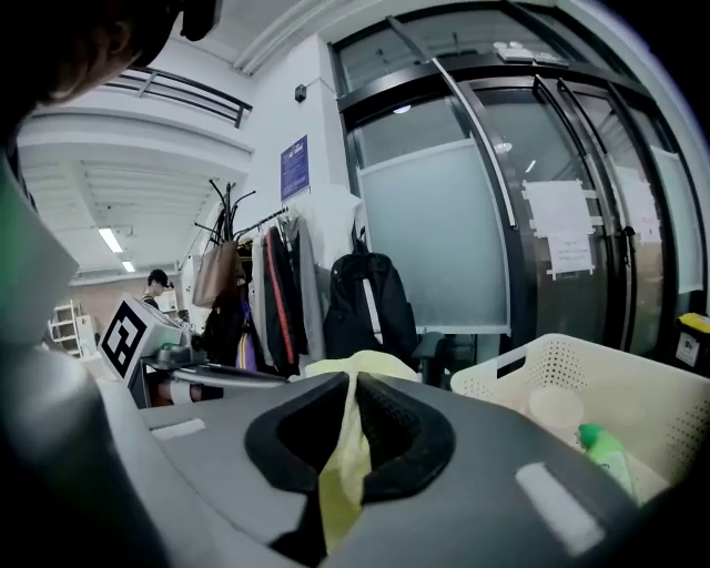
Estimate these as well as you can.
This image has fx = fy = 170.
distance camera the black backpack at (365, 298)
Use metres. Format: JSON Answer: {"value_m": 0.634}
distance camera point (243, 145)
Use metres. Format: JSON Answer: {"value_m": 1.262}
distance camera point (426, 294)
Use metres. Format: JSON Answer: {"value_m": 1.054}
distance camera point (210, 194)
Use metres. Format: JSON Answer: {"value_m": 1.841}
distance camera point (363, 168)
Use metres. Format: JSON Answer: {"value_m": 1.203}
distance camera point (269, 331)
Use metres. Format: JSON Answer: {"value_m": 0.706}
